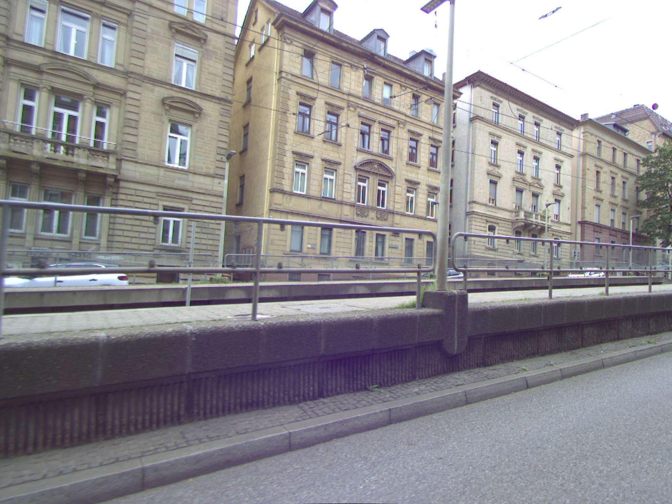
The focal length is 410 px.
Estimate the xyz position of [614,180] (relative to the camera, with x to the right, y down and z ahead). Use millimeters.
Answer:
(31763, -7831, 46004)

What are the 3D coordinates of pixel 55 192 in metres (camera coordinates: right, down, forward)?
(-12.65, -2.57, 19.21)

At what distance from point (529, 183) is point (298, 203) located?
23646 mm

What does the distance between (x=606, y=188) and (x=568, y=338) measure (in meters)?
47.5

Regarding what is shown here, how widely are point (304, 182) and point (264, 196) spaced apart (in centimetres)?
256

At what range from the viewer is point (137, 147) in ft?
66.6

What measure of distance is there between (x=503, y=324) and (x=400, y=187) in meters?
24.4

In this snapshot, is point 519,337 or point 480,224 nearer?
point 519,337

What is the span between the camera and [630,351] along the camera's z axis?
6371 mm

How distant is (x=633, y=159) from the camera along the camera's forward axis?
153 feet

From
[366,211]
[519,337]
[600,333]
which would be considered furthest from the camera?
[366,211]

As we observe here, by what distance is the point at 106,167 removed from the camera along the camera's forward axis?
62.0 feet

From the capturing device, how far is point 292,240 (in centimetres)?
2488

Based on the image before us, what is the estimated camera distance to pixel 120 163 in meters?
19.9

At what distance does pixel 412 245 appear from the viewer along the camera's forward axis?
2951 cm

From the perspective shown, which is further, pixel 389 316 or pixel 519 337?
pixel 519 337

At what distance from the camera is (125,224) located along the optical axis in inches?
785

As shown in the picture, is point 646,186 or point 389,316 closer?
point 389,316

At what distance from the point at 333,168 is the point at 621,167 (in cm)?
3931

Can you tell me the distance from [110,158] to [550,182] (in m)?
36.9

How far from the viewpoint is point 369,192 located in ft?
90.6

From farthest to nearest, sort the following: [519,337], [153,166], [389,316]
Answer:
[153,166], [519,337], [389,316]

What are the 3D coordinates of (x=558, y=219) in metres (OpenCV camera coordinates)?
(21.77, -3.07, 39.61)
